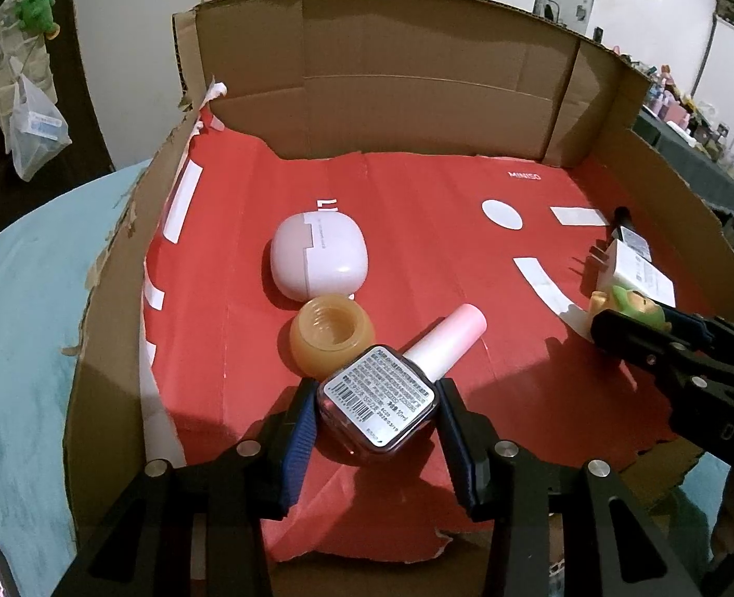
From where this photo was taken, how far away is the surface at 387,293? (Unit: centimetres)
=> roughly 15.8 cm
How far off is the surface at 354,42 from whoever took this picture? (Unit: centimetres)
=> roughly 16.1 cm
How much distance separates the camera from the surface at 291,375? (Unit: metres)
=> roughly 0.131 m
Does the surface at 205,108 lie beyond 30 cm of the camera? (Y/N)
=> N
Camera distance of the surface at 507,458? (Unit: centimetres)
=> roughly 6.9 cm
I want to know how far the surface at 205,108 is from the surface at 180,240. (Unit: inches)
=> roughly 4.0 in
